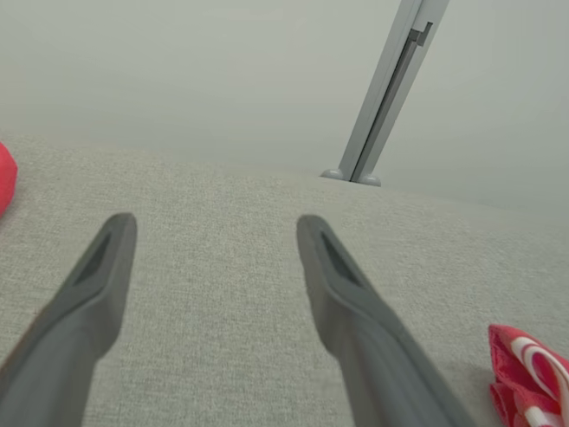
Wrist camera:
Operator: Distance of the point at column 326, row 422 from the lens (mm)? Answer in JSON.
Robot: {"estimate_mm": 210}
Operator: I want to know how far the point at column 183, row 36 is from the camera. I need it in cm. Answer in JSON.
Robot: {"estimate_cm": 60.4}
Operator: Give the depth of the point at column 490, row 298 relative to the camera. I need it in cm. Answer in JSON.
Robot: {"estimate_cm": 32.5}
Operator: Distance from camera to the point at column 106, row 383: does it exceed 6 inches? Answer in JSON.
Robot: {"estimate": true}
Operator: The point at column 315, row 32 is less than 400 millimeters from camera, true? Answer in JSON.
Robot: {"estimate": false}
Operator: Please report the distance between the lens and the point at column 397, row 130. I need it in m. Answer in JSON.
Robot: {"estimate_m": 0.735}
